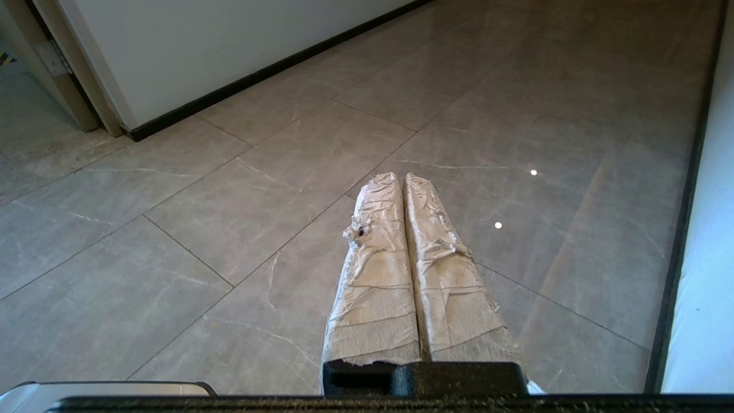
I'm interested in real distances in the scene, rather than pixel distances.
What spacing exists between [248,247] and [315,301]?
24.9 centimetres

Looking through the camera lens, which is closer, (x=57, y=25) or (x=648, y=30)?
(x=57, y=25)

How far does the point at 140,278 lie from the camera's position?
35.01 inches

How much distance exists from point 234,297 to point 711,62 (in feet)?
7.86

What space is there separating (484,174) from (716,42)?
1898 millimetres

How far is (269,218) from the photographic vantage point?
40.56 inches

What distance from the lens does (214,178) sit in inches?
45.65

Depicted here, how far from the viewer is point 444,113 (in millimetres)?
1437

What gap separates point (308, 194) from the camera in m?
1.10

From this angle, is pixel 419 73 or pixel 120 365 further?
pixel 419 73

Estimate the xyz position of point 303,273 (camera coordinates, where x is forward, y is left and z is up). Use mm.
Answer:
(895, 153, -160)

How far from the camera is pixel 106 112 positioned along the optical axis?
128.4 centimetres

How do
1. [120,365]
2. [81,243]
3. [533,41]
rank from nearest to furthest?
[120,365] → [81,243] → [533,41]

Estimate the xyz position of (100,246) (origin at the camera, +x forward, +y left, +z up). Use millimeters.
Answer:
(963, 697, -103)

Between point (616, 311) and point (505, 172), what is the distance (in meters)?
0.50

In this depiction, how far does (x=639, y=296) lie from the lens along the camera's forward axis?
84.6 cm

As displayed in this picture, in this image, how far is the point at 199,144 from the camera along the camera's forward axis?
1.29 meters

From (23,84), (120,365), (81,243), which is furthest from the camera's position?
(23,84)

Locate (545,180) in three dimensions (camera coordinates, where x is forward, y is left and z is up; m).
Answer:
(1.139, -0.551, 0.082)

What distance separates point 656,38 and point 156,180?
101.30 inches

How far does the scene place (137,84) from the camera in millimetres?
1246

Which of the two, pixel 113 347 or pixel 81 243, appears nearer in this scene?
pixel 113 347

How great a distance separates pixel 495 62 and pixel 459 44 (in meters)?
0.26
